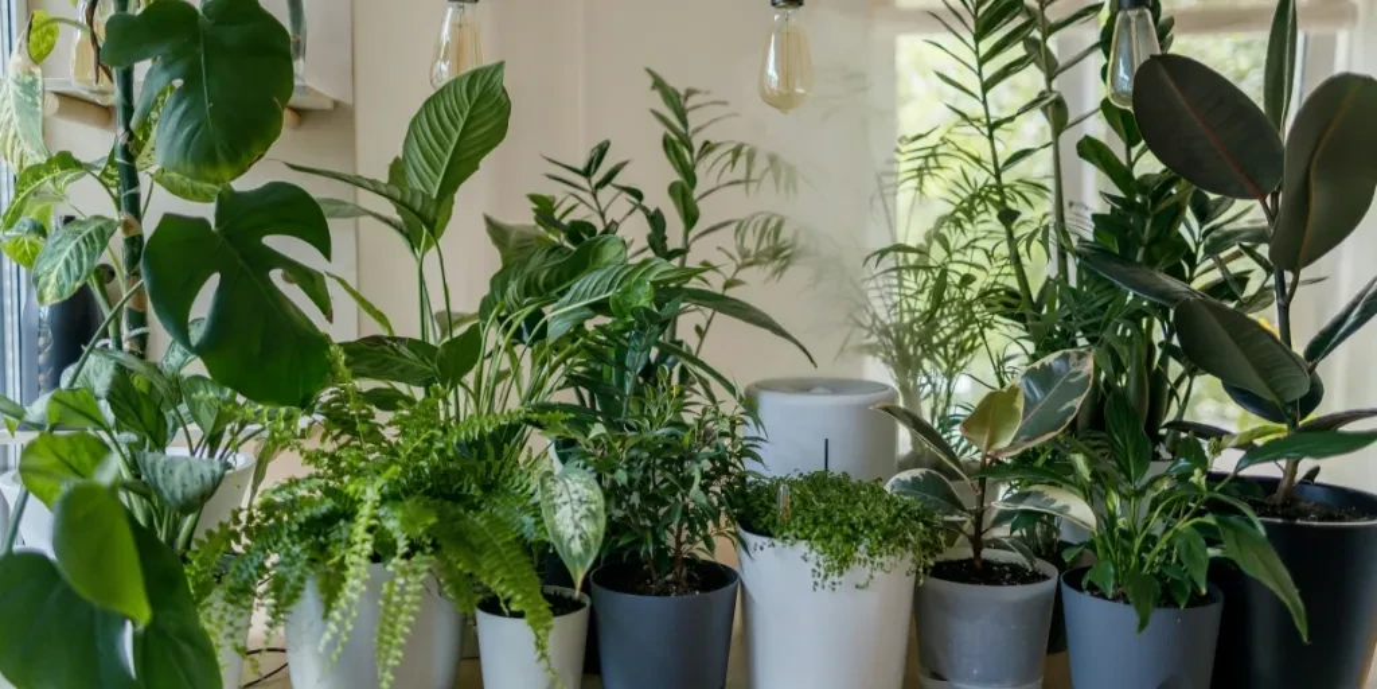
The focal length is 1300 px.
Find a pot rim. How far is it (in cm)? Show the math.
Pixel: (1081, 571)
Edge pixels: (1058, 582), (1223, 604)
Apparent size = √((1223 − 1058)² + (604 − 582)²) = 166 px
True size ≈ 17.0 cm
Depth = focal length × true size / apparent size = 1300 × 17.0 / 166 = 133.1 cm
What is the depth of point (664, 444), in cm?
132.9
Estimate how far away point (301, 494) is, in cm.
126.1
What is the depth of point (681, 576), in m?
1.362
